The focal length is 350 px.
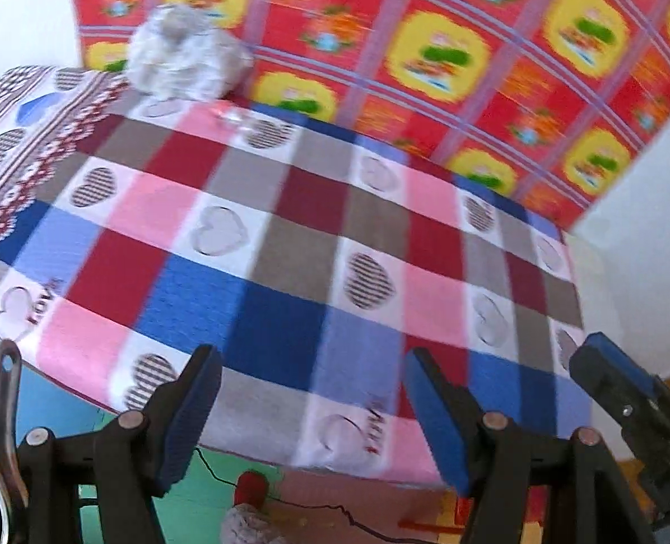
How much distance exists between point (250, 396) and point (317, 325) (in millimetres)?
84

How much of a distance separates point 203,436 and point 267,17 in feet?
1.456

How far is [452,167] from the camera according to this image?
48.0 cm

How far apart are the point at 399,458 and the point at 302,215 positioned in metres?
0.246

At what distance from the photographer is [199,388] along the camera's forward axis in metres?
0.091

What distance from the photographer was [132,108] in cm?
35.7

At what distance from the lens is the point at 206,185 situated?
0.330 metres

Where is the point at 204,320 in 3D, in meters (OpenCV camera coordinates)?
(-0.105, 0.039, 0.261)

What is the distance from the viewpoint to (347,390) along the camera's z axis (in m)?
0.269

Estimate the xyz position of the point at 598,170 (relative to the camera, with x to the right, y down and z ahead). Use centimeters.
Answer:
(41.7, -15.3, 40.7)

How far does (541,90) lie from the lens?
342 millimetres

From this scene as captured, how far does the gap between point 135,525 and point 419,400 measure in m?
0.086

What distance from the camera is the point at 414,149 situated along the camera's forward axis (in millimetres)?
467

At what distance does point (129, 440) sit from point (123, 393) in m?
0.191

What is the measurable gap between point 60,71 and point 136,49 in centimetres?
21.0

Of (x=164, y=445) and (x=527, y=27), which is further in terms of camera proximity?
(x=527, y=27)

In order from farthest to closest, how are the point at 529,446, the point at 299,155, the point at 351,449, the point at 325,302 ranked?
the point at 299,155, the point at 325,302, the point at 351,449, the point at 529,446

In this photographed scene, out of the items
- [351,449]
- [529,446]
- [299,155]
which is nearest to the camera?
[529,446]

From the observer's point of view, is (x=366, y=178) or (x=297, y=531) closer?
(x=366, y=178)

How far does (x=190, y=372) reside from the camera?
93 mm

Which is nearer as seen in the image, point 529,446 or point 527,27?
point 529,446

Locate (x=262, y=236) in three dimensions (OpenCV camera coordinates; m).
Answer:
(-0.068, -0.033, 0.319)

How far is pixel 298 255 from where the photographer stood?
0.320m
